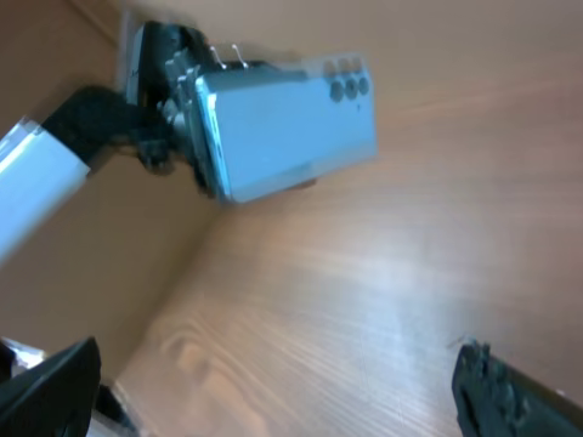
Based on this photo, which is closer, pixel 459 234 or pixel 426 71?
pixel 459 234

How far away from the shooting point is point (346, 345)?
0.555 meters

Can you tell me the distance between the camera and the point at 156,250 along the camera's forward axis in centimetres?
100.0

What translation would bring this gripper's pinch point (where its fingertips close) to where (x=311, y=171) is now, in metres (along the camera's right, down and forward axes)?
(0.018, -0.068, 0.190)

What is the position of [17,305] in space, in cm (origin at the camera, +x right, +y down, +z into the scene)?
(-58.8, 18.6, 81.9)

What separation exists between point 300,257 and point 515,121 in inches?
16.01

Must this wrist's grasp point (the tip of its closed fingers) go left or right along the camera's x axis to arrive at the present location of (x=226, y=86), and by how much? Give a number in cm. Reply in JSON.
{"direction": "left", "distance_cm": 3.7}

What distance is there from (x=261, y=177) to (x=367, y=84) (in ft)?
0.392

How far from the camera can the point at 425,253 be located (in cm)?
55.7

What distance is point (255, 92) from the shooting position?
25.1 cm

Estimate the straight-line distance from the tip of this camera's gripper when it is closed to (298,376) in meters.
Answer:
0.522

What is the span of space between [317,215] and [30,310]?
655mm

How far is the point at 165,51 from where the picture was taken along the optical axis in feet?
1.165

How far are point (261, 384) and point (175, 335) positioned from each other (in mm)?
326

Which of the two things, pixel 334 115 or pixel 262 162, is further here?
pixel 334 115

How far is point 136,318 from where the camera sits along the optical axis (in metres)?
0.973

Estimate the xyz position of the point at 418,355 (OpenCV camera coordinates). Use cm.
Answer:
(15.2, 16.4, 47.8)

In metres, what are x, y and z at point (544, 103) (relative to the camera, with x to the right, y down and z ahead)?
(0.360, -0.163, 0.567)

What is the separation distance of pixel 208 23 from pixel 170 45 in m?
0.575

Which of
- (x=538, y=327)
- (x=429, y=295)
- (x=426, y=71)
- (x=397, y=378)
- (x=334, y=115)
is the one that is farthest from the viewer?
(x=426, y=71)

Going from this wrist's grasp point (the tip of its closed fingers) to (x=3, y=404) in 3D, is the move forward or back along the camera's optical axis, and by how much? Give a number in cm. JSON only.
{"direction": "back", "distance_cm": 3.3}

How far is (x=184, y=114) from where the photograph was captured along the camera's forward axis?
0.304m

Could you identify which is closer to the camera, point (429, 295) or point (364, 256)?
point (429, 295)

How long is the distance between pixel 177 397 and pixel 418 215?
551 mm

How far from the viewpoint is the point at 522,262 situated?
46.0cm

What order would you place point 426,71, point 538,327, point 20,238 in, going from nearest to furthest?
point 20,238 < point 538,327 < point 426,71

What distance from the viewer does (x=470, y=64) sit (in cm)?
65.9
